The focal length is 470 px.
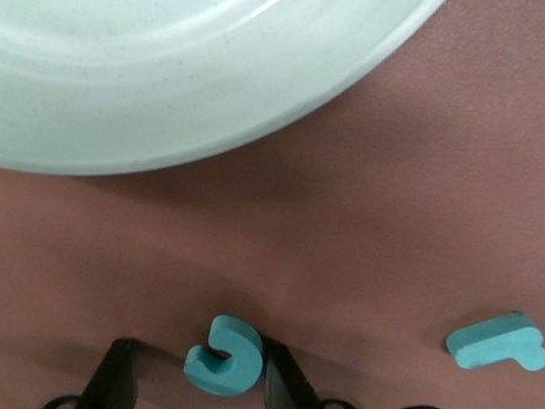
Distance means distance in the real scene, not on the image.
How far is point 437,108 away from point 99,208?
9.8 cm

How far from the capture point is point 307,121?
4.98 inches

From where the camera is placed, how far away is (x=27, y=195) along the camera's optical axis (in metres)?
0.13

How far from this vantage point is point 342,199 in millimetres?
135

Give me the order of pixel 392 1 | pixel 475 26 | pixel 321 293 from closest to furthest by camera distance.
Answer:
pixel 392 1
pixel 475 26
pixel 321 293

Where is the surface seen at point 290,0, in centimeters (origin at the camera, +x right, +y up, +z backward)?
(0.4, 4.8, -10.9)

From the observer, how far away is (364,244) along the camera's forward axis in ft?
0.46

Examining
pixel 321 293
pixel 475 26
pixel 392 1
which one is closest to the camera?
pixel 392 1

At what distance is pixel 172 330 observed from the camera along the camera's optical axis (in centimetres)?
15.0

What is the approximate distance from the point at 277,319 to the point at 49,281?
0.238ft

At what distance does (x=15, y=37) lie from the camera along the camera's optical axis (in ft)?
0.36

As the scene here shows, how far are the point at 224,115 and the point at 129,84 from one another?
1.11 inches

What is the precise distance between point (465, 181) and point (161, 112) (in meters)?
0.08

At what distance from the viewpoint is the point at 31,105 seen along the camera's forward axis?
0.11m

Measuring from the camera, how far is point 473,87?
0.409 feet

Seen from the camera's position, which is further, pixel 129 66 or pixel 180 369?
pixel 180 369

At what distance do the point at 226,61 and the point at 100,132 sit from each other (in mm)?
34

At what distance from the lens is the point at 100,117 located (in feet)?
0.35

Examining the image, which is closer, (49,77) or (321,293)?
(49,77)

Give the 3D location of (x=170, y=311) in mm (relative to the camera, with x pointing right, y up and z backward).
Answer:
(-32, -33, -147)

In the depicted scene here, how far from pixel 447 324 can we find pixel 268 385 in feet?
0.19

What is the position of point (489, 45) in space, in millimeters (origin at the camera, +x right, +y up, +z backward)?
(54, 40, -121)

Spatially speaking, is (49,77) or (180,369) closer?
(49,77)
